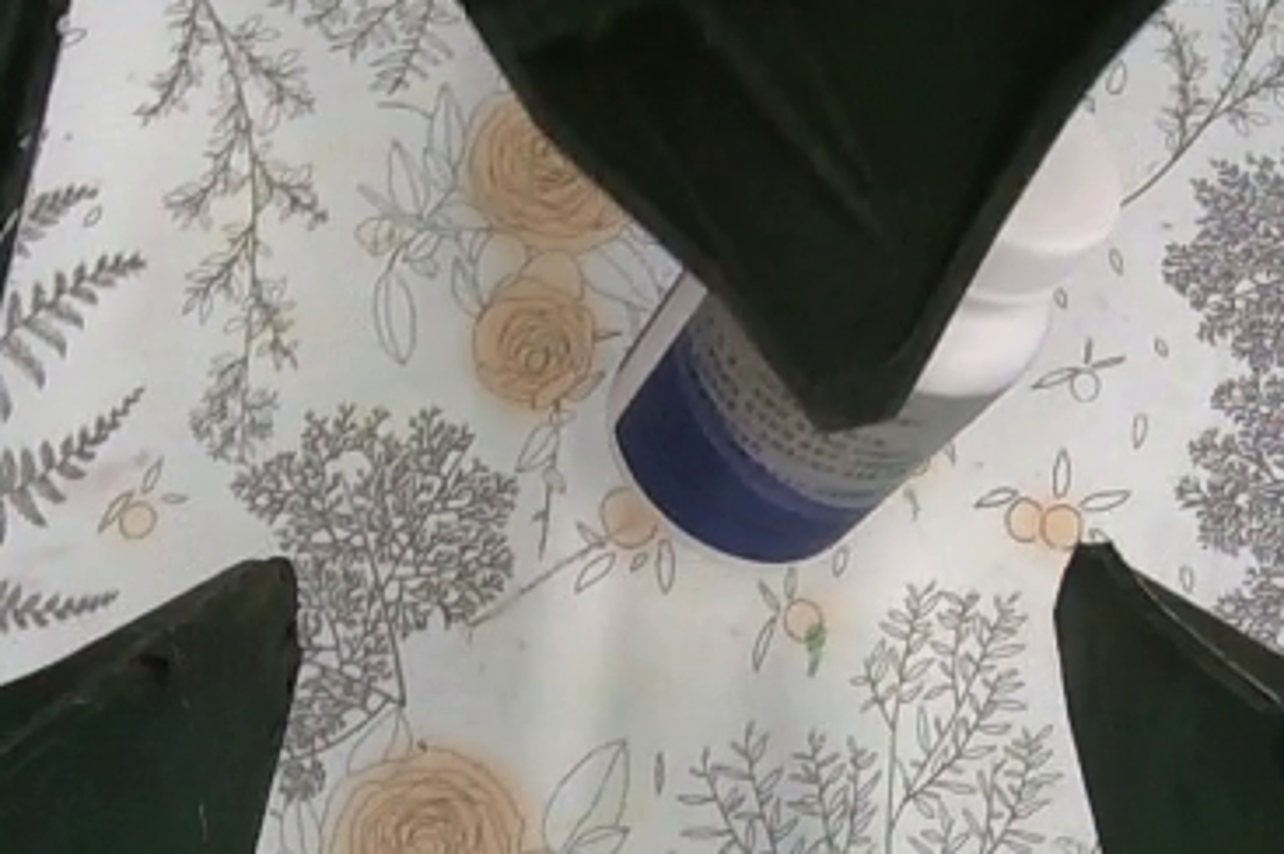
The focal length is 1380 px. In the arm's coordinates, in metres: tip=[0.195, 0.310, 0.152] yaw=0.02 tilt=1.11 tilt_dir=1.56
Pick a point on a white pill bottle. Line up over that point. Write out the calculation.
White pill bottle: at (715, 442)
Going straight down, the gripper lands at: (652, 666)
Offset right in the image ≈ 0.008 m
Offset up in the image ≈ 0.029 m
Image right, in the arm's axes = (cos(yaw), sin(yaw)) = (cos(0.02), sin(0.02)) = (1.000, 0.020)
Image up, in the arm's axes = (-sin(yaw), cos(yaw)) = (-0.020, 1.000)
Move = offset right × image right + offset up × image up = 0.008 × (1.000, 0.020) + 0.029 × (-0.020, 1.000) = (0.007, 0.029) m
Goal = tip + move = (0.195, 0.310) + (0.007, 0.029) = (0.202, 0.339) m
Distance to move = √(0.007² + 0.029²) = 0.030 m
Lined up before moving (within 0.02 m)? 0.030 ≥ 0.02, so no
